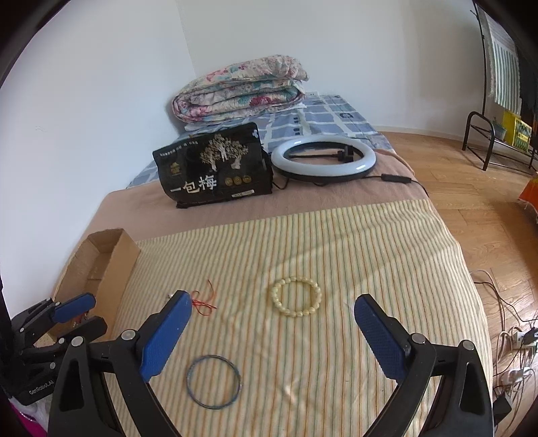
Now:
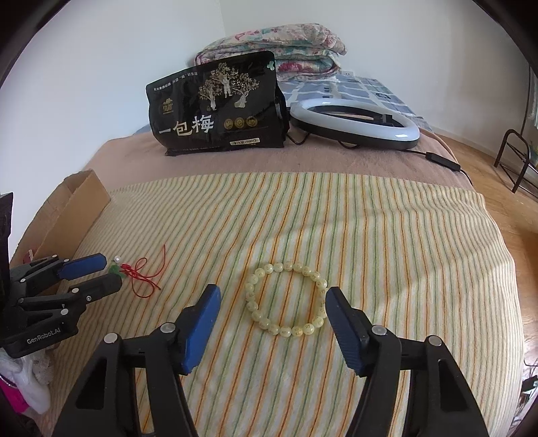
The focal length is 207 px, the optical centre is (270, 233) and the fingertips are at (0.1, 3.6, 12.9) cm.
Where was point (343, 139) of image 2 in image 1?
[315, 180]
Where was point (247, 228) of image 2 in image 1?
[263, 260]
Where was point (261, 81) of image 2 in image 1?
[249, 146]
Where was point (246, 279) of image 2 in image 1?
[271, 290]
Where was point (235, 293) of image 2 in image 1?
[266, 299]
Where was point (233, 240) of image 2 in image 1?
[257, 269]
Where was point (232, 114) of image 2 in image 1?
[231, 174]
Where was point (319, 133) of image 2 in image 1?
[297, 178]
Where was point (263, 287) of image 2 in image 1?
[281, 293]
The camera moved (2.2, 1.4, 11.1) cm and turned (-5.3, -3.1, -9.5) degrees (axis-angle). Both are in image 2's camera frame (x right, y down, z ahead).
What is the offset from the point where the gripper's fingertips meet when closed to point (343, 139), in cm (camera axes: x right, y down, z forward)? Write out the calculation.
Same point in image 1: (315, 180)
Lens distortion: too large to triangulate
Depth by eye ≈ 26.4 cm
Right of the camera ≈ 10.4 cm
Down from the camera ≈ -13.7 cm
Offset = (right, down, depth) - fingertips = (10.4, -13.7, 26.4) - (0.1, 3.6, 12.9) = (10.3, -17.3, 13.5) cm
Between the fingers? no
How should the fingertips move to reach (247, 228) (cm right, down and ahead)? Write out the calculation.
Same point in image 1: (263, 260)
Lens distortion: small
Corrected for the turn = (263, 260) rotated by (5.3, 3.1, 9.5) degrees = (271, 240)
Shift in x = 271 - 247 = 24 px
Pixels from centre = 271 - 270 = 1 px
Depth = (focal length * move right - pixels from centre * move ahead) / shift = (207 * 2.2 - 1 * 11.1) / 24 = (455.4 - 11.1) / 24 = 444.3 / 24 = 18.5 cm
Right of the camera = (x - centre x) * depth / focal length = (247 - 270) * 18.5 / 207 = -2.1 cm
Down from the camera = (y - centre y) * depth / focal length = (228 - 233) * 18.5 / 207 = -0.4 cm
Offset = (right, down, depth) - fingertips = (-2.1, -0.4, 18.5) - (0.1, 3.6, 12.9) = (-2.2, -4.0, 5.6) cm
Between the fingers? no
